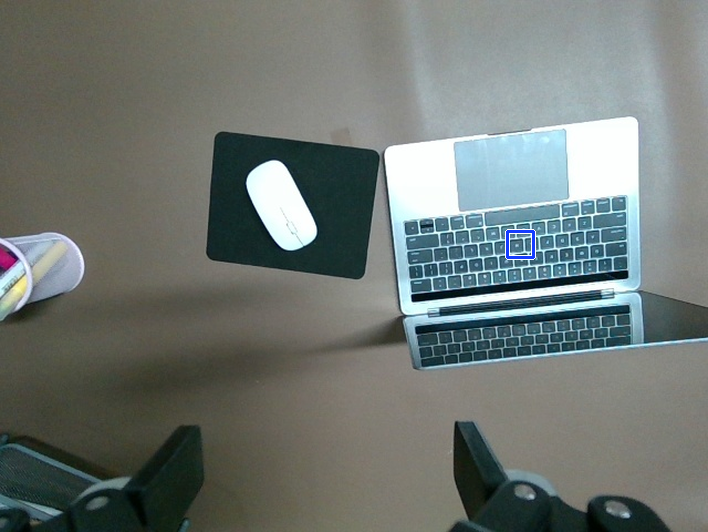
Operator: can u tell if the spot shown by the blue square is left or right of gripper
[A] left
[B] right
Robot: B
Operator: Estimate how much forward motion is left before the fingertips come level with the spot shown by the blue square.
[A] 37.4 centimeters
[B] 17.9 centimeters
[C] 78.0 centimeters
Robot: A
